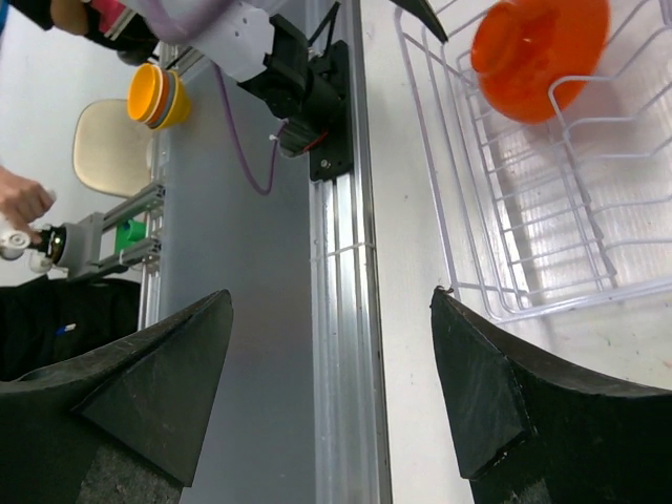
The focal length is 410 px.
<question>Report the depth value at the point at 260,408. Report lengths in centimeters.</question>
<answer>56.0 cm</answer>
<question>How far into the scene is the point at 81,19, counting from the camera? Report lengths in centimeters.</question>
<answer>123.4 cm</answer>
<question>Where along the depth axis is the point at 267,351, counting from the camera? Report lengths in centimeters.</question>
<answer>57.3 cm</answer>
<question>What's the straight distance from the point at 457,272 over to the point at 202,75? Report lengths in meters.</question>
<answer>0.714 m</answer>
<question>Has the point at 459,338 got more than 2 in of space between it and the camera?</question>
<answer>Yes</answer>
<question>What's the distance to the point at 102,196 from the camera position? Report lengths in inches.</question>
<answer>72.9 in</answer>
